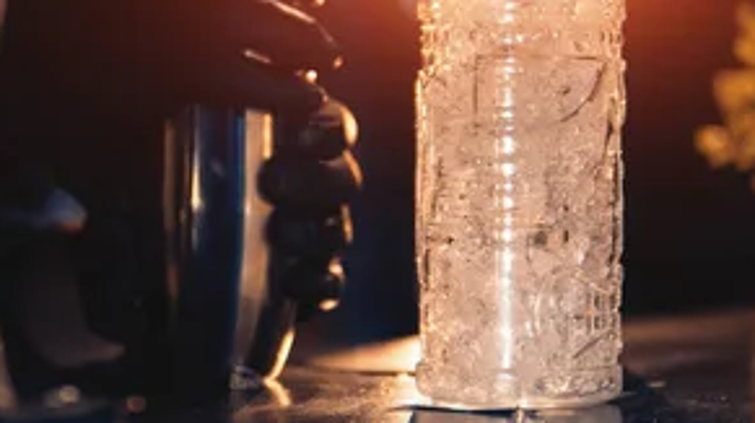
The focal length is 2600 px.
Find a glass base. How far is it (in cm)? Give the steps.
Pixel: (520, 390)
Opposite edges: (419, 390), (623, 387)
Apparent span = sqrt((623 - 419)^2 + (390 - 387)^2) = 204 px
Physical span ≈ 6.9 cm
Depth = focal length * physical span / apparent span = 2600 * 6.9 / 204 = 87.9 cm
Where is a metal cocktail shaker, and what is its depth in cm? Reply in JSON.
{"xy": [221, 219], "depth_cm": 89.5}
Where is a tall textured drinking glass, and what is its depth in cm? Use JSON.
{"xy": [522, 175], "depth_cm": 86.9}
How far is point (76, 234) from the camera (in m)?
0.900
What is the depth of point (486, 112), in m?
0.874
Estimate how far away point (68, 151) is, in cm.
90.9
